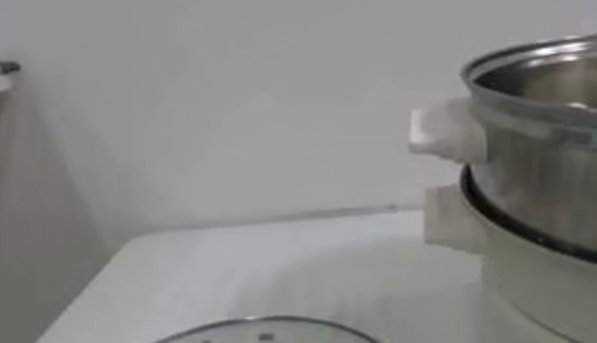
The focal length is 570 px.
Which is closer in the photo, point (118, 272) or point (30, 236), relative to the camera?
point (118, 272)

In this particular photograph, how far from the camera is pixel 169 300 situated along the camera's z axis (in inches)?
23.70

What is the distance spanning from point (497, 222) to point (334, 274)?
1.009ft

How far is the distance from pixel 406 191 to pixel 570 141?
1.550 feet

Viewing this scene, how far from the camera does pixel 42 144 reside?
76.5 centimetres

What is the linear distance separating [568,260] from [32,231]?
2.372 feet

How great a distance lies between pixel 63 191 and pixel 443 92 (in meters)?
0.492

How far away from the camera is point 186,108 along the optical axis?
2.387 feet

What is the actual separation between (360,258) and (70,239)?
16.04 inches

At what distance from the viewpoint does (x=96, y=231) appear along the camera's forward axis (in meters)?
0.795

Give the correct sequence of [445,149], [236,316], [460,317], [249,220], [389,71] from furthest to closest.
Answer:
[249,220]
[389,71]
[236,316]
[460,317]
[445,149]

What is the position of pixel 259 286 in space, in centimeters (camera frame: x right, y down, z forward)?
(-3.9, 11.9, 59.7)

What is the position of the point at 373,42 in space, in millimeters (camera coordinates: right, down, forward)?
(89, -148, 673)

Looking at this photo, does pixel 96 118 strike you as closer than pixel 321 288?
No

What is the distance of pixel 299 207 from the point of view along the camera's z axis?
2.453 feet

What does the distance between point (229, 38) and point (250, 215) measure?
0.218 m

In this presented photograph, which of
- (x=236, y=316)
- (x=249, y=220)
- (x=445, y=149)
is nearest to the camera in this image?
(x=445, y=149)

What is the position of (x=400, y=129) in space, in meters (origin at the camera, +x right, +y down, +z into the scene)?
(0.125, -0.052, 0.698)

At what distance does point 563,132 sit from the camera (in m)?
0.253

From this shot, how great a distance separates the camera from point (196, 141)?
0.738 metres

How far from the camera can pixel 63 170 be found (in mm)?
773

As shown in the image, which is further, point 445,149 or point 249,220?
point 249,220

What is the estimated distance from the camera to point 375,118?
0.698 meters
